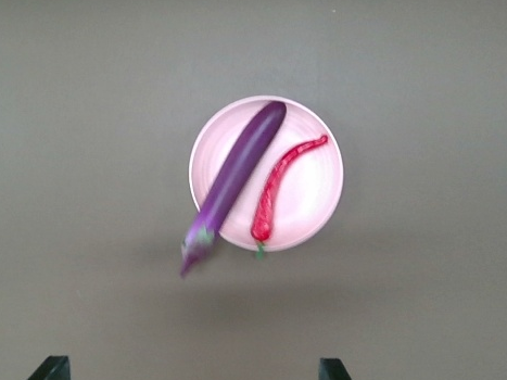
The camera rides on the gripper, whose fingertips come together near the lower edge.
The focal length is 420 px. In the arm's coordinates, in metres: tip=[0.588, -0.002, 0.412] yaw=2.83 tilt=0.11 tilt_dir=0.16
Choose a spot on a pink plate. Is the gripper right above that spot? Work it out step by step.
Pink plate: pixel (307, 200)
Where the gripper would land: (245, 213)
Error right in the picture: about 0.082 m
Error up in the picture: about 0.016 m
Picture right, in the arm's axes = (cos(yaw), sin(yaw)) = (cos(2.83), sin(2.83)) = (-0.952, 0.307)
Picture up, in the arm's axes = (-sin(yaw), cos(yaw)) = (-0.307, -0.952)
Move = error right * picture right + error up * picture up = 0.082 * (-0.952, 0.307) + 0.016 * (-0.307, -0.952) = (-0.083, 0.010) m
Target = tip + move = (0.588, -0.002) + (-0.083, 0.010) = (0.505, 0.008) m
Length of the move = sqrt((-0.083)^2 + 0.010^2) = 0.084 m
Lined up (within 0.02 m)? 0.084 >= 0.02, so no
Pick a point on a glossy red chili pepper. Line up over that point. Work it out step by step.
Glossy red chili pepper: pixel (261, 230)
Where the gripper would land: (245, 213)
Error right in the picture: about 0.021 m
Error up in the picture: about -0.020 m
Picture right, in the arm's axes = (cos(yaw), sin(yaw)) = (cos(2.83), sin(2.83)) = (-0.952, 0.307)
Picture up, in the arm's axes = (-sin(yaw), cos(yaw)) = (-0.307, -0.952)
Move = error right * picture right + error up * picture up = 0.021 * (-0.952, 0.307) + (-0.020) * (-0.307, -0.952) = (-0.014, 0.025) m
Target = tip + move = (0.588, -0.002) + (-0.014, 0.025) = (0.574, 0.023) m
Length of the move = sqrt((-0.014)^2 + 0.025^2) = 0.029 m
Lined up to begin with (within 0.02 m)? 0.029 >= 0.02, so no
